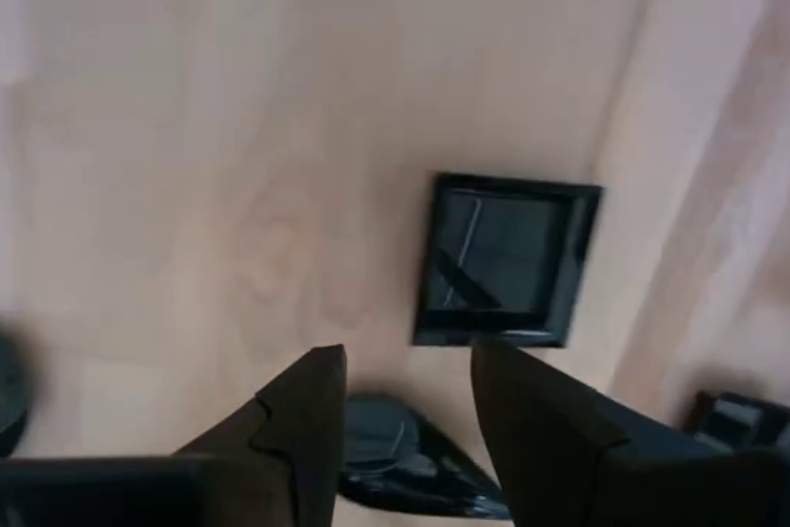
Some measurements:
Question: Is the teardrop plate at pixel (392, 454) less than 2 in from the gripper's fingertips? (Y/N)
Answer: N

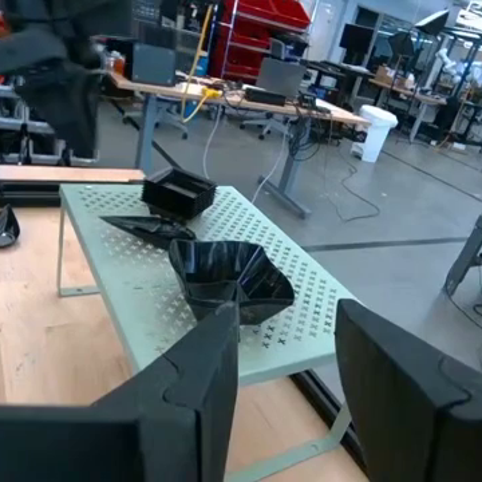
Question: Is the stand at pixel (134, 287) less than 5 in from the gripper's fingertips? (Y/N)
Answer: N

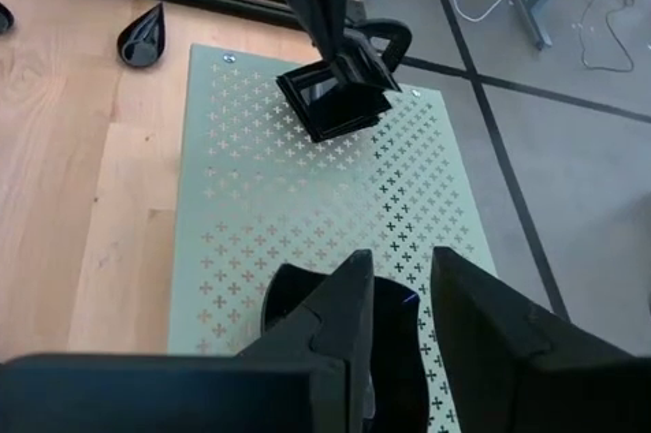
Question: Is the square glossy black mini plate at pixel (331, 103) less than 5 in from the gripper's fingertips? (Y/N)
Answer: N

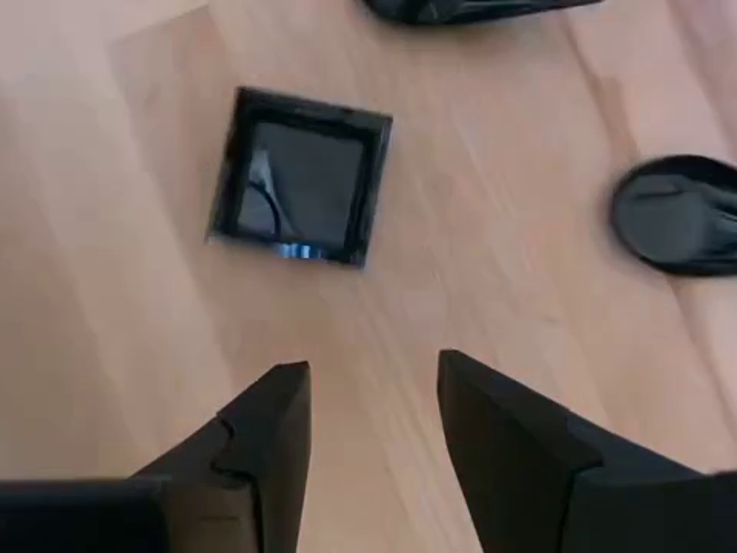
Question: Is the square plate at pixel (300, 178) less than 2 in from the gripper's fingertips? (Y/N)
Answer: N

